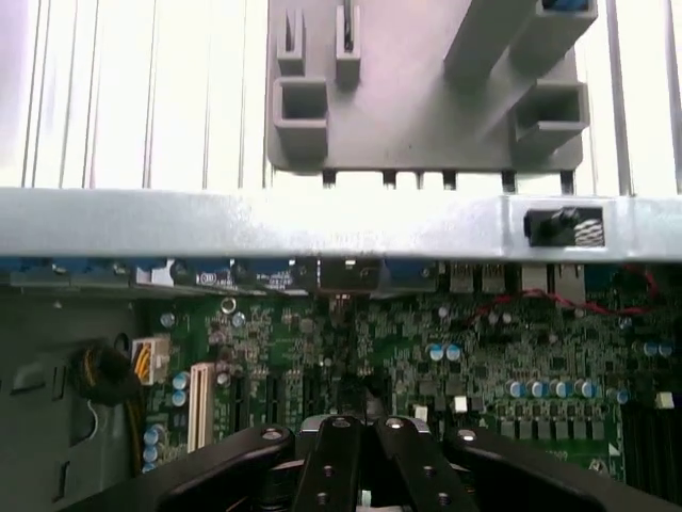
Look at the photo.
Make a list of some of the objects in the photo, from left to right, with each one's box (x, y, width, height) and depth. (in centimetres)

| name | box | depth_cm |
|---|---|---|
| green circuit board | [146, 293, 525, 187] | 24.5 |
| gray plastic tool holder | [266, 0, 331, 173] | 28.3 |

